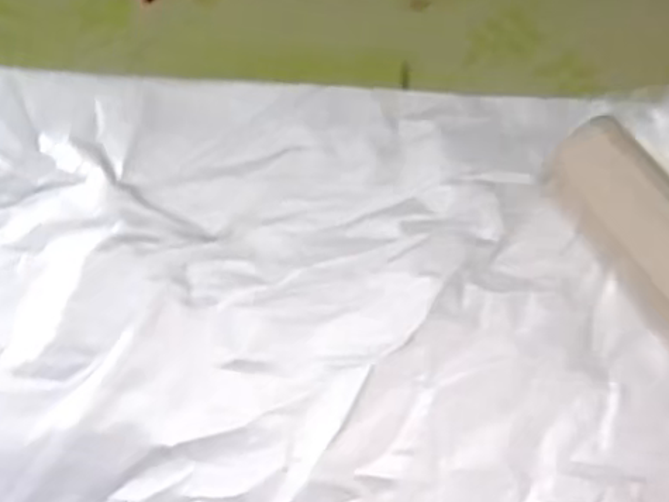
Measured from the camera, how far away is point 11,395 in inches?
15.41

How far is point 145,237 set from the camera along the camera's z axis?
1.415 ft

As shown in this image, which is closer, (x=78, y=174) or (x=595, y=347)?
(x=595, y=347)

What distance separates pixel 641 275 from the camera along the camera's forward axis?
0.415 meters

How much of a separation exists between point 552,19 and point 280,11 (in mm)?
171

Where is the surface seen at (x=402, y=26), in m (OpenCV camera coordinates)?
(0.042, -0.141, 0.527)

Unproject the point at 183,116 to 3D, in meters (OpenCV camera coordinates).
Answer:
(-0.084, -0.075, 0.473)

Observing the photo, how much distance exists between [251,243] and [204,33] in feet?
0.543

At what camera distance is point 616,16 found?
1.739 feet

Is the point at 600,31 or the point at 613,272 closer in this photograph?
the point at 613,272

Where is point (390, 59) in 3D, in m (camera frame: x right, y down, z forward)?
(0.034, -0.116, 0.514)

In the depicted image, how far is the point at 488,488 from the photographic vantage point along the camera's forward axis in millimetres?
374

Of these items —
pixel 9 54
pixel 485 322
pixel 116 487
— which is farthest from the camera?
pixel 9 54

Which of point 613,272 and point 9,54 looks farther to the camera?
point 9,54

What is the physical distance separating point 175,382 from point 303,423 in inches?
2.44

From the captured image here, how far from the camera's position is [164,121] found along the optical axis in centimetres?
47.2

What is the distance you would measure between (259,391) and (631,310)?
0.603 ft

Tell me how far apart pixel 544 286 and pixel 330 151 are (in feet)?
0.439

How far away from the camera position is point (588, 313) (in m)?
0.416

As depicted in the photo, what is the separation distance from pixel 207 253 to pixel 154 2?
198 mm

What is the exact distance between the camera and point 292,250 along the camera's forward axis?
0.430 meters

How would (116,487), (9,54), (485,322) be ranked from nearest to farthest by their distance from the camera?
(116,487), (485,322), (9,54)

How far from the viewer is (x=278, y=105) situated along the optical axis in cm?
47.7
